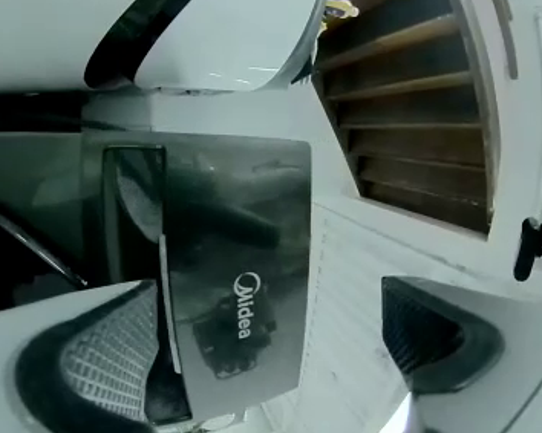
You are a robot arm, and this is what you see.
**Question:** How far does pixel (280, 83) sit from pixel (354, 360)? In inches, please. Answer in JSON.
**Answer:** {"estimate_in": 125.7}

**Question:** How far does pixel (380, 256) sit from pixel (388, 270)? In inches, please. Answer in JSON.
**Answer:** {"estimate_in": 6.2}

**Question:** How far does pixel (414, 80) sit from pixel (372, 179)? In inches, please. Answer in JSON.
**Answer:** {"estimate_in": 40.9}

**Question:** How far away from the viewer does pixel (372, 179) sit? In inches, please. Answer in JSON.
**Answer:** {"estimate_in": 76.7}

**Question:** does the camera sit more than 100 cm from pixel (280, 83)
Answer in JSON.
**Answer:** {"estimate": false}

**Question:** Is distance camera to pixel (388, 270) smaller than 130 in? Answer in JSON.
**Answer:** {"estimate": true}

